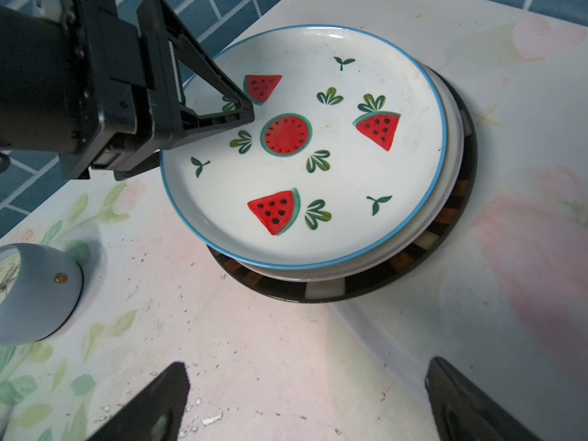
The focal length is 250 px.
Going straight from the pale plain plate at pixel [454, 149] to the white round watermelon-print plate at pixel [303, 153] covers 106 mm.
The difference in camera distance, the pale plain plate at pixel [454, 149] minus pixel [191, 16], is -215 mm.
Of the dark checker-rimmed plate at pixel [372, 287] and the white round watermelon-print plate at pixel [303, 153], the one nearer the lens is the dark checker-rimmed plate.
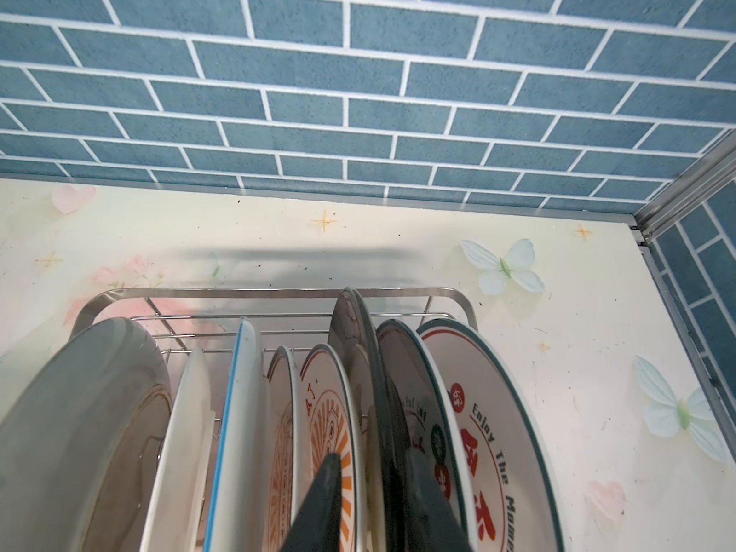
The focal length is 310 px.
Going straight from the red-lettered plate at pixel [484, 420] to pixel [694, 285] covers 490 mm.
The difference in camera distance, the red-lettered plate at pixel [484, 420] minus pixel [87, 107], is -196 mm.
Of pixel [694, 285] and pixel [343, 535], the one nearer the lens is pixel [343, 535].
